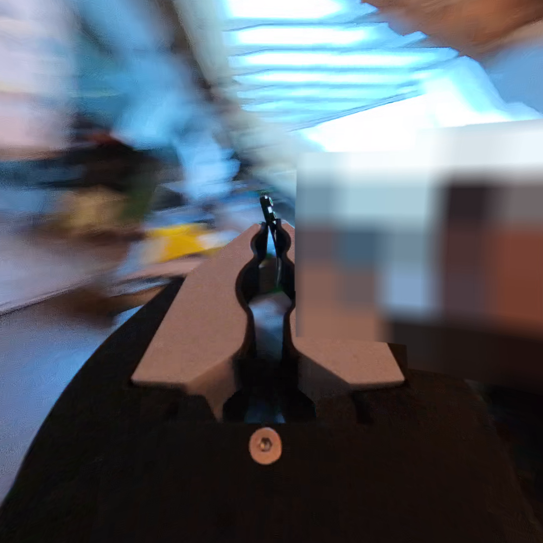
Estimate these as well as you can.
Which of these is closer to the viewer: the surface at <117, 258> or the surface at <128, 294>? The surface at <128, 294> is closer to the camera.
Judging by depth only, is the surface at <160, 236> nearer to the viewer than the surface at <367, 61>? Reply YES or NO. YES
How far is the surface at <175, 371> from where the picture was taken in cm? Roughly 6.9 cm from the viewpoint.
